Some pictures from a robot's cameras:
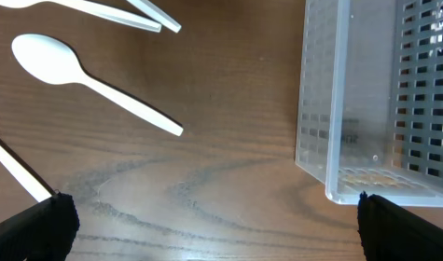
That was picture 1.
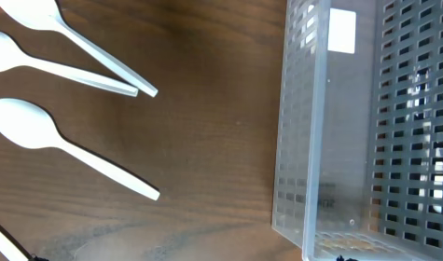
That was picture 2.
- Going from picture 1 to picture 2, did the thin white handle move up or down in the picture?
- down
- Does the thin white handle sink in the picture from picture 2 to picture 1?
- no
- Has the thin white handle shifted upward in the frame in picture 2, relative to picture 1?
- no
